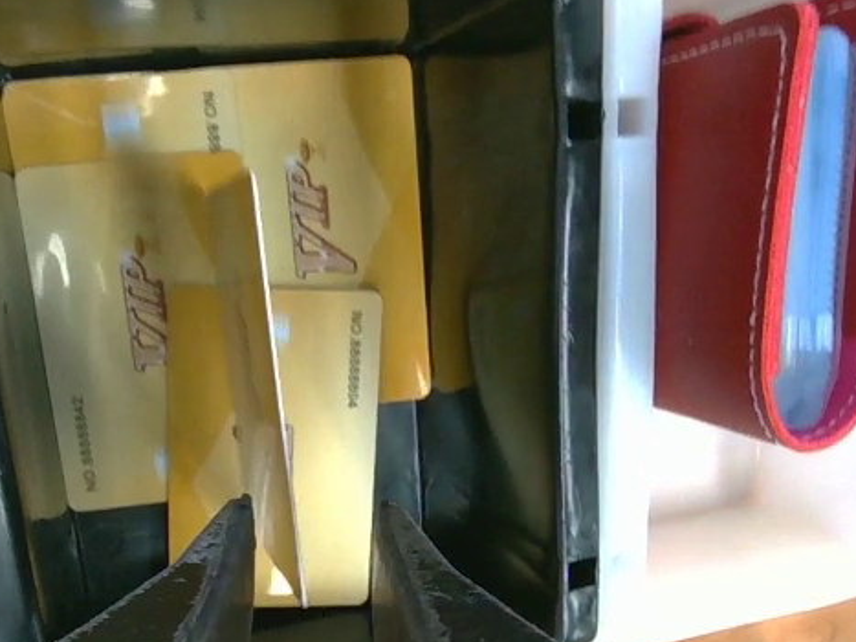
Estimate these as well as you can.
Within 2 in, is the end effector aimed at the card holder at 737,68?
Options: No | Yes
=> No
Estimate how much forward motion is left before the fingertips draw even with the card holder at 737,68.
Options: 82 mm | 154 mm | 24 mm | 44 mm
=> 44 mm
